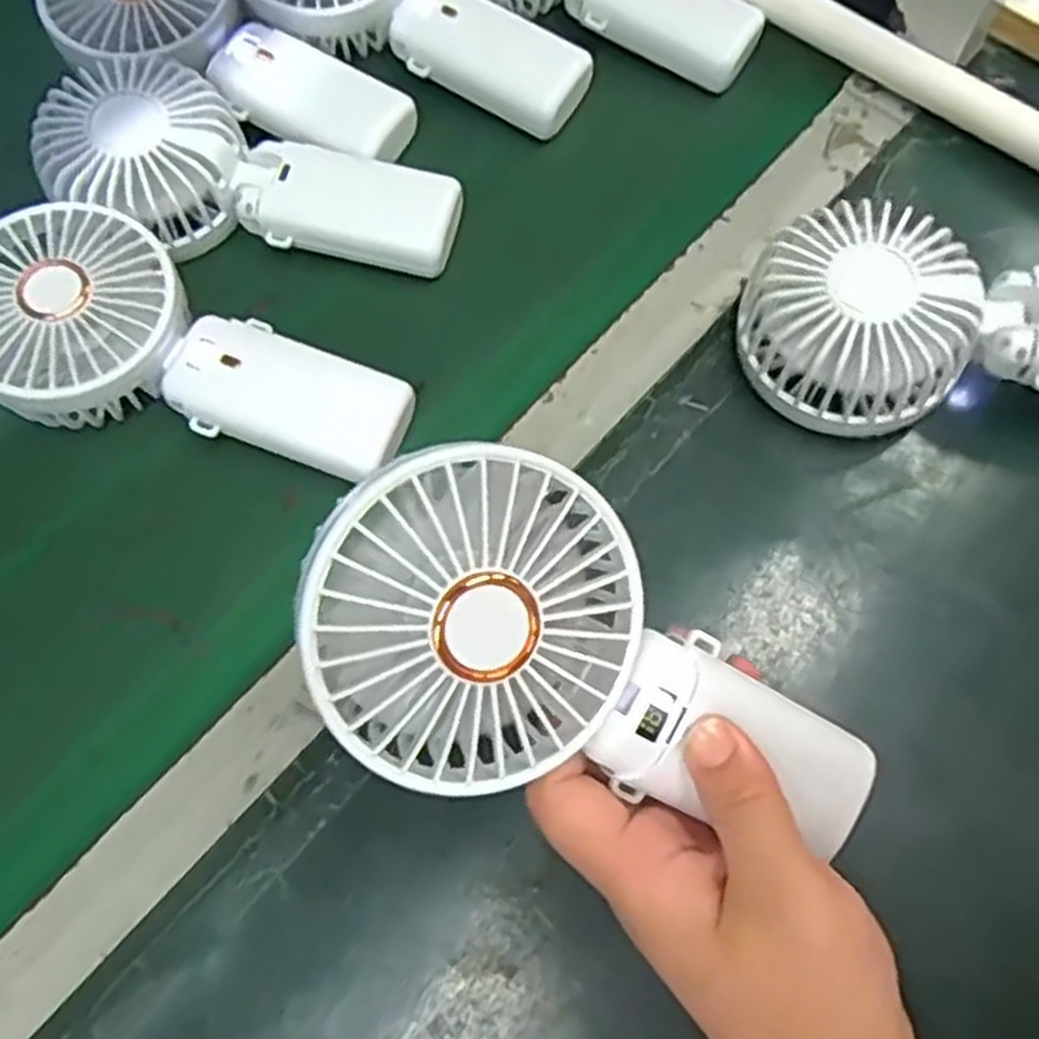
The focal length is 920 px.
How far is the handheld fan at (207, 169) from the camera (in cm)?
39.7
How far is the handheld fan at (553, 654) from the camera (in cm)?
26.1
